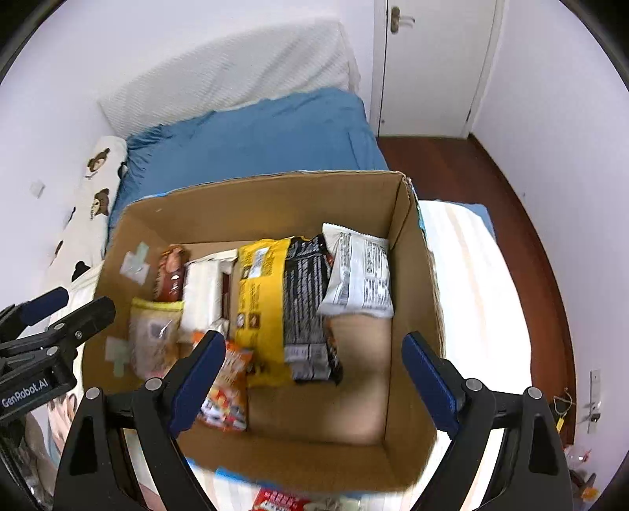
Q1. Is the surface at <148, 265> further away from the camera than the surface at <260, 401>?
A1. yep

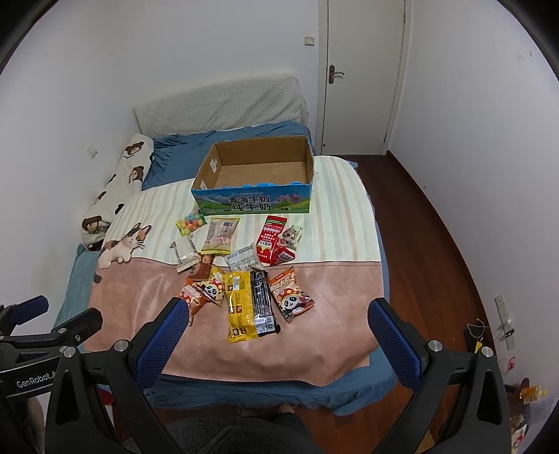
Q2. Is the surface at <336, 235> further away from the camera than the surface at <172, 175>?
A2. nope

